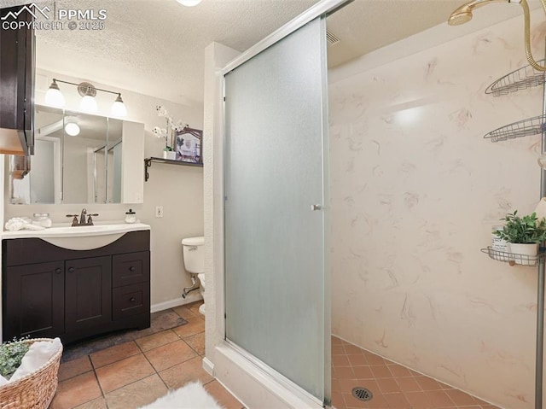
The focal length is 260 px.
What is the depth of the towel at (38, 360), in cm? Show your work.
Opposite edges: (7, 381), (58, 337)
Physical size ≈ 39.1 cm
Apparent size = sqrt((58 - 7)^2 + (381 - 337)^2) = 67 px
Distance from the camera = focal length * physical size / apparent size = 260 * 39.1 / 67 = 151.7 cm
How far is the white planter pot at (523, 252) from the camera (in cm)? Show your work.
Opposite edges: (509, 251), (537, 251)
Physical size ≈ 13.6 cm
Apparent size = 537 - 509 = 28 px
Distance from the camera = focal length * physical size / apparent size = 260 * 13.6 / 28 = 126.3 cm
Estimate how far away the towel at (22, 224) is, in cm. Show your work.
Opposite edges: (5, 229), (44, 227)
Physical size ≈ 30.4 cm
Apparent size = sqrt((44 - 5)^2 + (229 - 227)^2) = 39 px
Distance from the camera = focal length * physical size / apparent size = 260 * 30.4 / 39 = 202.7 cm
